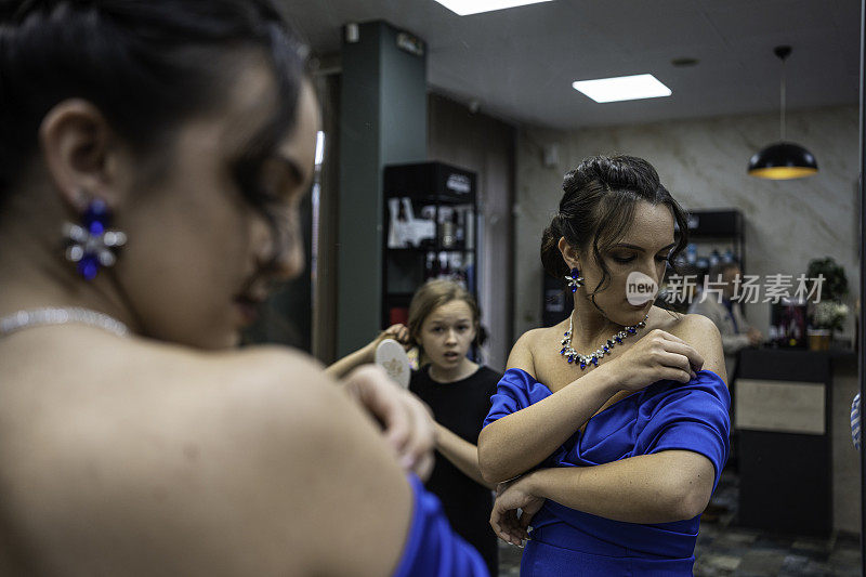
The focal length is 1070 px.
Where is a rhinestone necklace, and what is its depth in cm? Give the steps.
Position in the image: (599, 352)
Endpoints: (561, 354), (645, 325)
Span in the image = √((645 - 561)² + (354 - 325)²) = 89 px
True span ≈ 15.0 cm
Depth = focal length · true span / span in the image = 1070 · 15.0 / 89 = 180.3 cm
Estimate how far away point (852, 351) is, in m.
2.142
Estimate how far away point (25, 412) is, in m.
0.958
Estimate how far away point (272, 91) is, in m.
1.015
